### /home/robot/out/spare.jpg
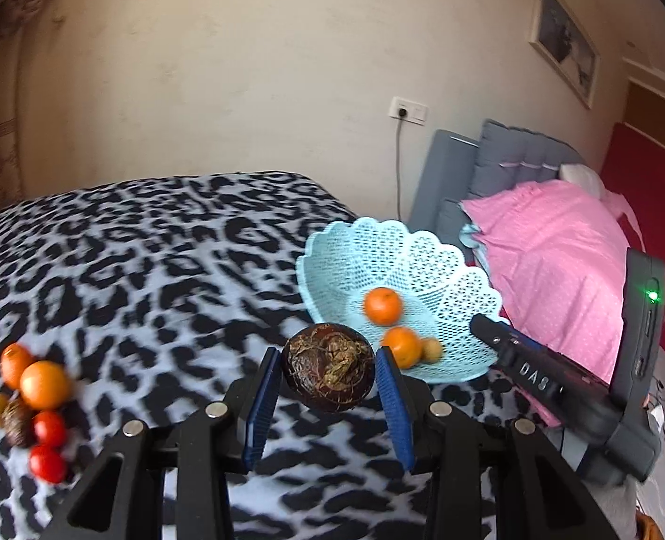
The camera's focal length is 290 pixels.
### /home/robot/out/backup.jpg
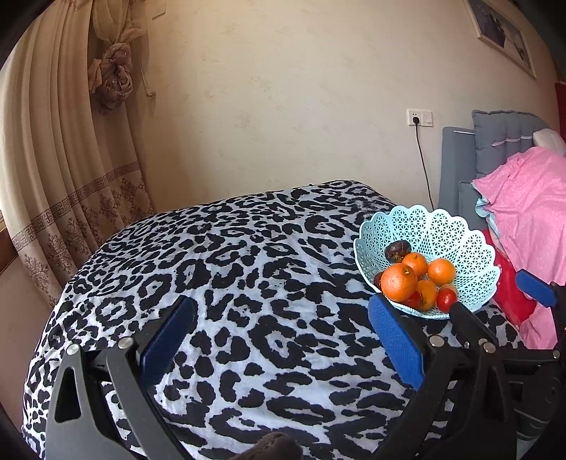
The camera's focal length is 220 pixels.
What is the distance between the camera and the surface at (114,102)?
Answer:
660 mm.
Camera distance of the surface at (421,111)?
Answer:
858 mm.
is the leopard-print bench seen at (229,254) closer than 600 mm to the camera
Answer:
Yes.
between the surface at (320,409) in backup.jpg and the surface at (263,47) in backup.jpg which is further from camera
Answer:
The surface at (263,47) in backup.jpg.
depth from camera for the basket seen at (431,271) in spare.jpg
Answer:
346 mm.
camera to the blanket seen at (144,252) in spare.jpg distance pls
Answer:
283 mm.
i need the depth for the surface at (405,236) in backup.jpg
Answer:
320 mm.
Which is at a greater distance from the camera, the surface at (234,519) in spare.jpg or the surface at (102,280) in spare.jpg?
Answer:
The surface at (102,280) in spare.jpg.
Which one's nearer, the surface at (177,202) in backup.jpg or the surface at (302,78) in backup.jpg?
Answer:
The surface at (302,78) in backup.jpg.
